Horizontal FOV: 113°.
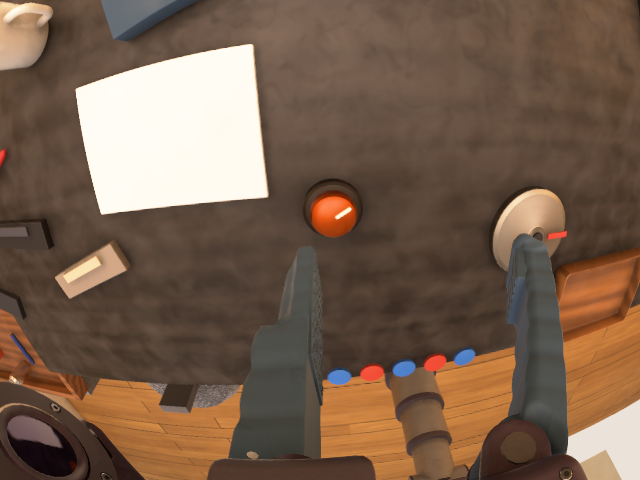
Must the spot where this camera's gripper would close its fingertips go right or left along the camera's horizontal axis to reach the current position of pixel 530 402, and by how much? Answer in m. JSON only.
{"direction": "right", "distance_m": 0.067}

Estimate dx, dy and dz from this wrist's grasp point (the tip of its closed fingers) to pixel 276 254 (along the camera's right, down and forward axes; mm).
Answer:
(-50, -2, 173)

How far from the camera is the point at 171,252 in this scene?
375 mm

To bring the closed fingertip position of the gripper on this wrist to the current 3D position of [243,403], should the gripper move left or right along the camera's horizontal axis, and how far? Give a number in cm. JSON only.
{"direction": "left", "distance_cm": 2.4}

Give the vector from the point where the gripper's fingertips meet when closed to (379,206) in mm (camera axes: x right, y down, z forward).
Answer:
(66, -56, 148)

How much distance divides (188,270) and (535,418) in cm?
38.9

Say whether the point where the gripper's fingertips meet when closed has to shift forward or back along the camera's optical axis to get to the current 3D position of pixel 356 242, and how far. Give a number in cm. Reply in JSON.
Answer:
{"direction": "forward", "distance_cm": 16.7}

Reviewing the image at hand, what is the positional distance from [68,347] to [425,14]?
0.751m

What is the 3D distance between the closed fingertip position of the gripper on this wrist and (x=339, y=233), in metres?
0.130

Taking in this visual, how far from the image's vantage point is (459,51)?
27.6 centimetres

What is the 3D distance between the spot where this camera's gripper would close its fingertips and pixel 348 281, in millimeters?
196

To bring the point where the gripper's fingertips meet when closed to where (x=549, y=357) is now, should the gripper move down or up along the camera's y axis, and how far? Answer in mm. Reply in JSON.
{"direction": "down", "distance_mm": 23}

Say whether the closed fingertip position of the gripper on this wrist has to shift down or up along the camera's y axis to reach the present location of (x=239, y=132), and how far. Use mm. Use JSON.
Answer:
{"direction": "up", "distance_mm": 127}

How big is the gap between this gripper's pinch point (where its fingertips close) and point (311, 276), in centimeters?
3.8

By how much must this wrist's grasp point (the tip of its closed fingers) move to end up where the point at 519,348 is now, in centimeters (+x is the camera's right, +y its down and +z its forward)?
(9.1, 3.0, -8.1)

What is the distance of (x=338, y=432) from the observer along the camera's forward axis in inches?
70.11

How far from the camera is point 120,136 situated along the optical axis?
0.302m

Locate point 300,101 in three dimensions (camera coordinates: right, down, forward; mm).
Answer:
(-19, -137, 302)

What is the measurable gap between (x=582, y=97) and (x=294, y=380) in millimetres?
444

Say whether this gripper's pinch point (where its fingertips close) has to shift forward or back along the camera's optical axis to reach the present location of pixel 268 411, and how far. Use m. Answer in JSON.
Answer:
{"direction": "back", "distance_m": 0.112}
